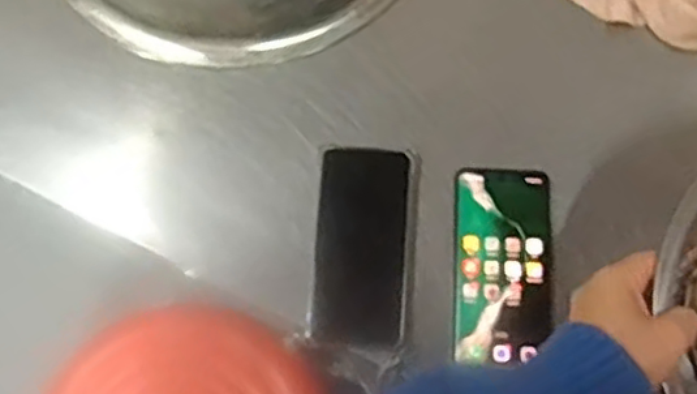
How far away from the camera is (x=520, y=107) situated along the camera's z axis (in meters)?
0.66

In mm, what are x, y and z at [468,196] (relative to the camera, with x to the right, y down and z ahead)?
(95, -1, 634)

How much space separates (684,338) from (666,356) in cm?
1.8

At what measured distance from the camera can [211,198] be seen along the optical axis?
656mm

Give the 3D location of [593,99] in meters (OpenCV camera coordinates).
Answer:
(0.204, -0.081, 0.666)

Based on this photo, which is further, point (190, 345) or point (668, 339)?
point (190, 345)

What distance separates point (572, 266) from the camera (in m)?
0.64

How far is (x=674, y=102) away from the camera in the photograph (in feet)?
2.17

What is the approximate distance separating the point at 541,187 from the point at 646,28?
167mm

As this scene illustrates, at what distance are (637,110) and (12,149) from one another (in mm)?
524

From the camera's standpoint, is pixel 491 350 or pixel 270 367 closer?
pixel 491 350

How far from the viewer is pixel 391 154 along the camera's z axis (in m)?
0.65

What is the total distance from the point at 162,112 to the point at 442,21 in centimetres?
24.8

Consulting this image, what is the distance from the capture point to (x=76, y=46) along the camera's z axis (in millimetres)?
689

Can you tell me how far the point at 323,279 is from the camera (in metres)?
0.62

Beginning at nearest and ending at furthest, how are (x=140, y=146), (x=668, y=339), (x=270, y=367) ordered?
(x=668, y=339), (x=140, y=146), (x=270, y=367)

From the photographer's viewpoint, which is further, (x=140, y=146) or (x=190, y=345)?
(x=190, y=345)

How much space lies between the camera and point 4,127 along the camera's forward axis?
2.213ft

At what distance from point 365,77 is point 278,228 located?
0.478ft

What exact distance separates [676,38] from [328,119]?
295mm

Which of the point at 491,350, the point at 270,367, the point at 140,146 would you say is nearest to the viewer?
the point at 491,350

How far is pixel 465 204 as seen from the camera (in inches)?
24.98

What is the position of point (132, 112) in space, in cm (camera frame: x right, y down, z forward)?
(-18.2, -7.1, 66.9)
